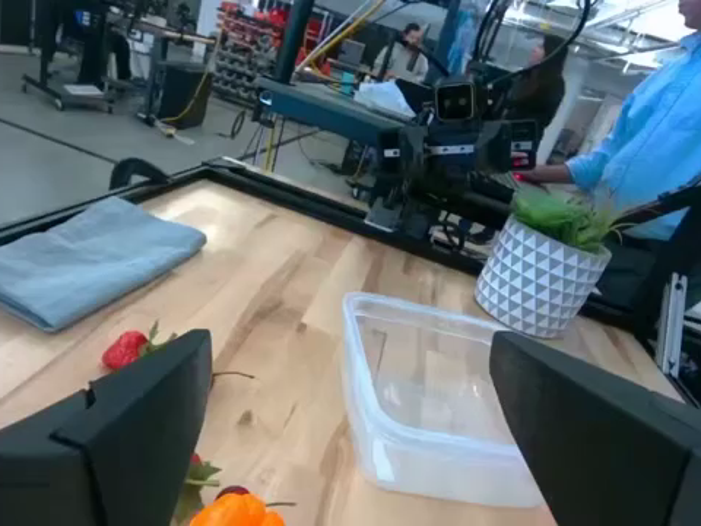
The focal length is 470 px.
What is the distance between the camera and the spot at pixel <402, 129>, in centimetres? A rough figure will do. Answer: 61
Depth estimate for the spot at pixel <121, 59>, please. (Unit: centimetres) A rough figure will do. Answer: 374
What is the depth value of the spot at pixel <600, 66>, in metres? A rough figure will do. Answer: 3.33
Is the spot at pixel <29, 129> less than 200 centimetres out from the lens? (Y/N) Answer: N
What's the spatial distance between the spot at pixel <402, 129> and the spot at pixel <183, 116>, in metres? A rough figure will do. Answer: 3.50
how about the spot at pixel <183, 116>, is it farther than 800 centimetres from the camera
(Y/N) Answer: N
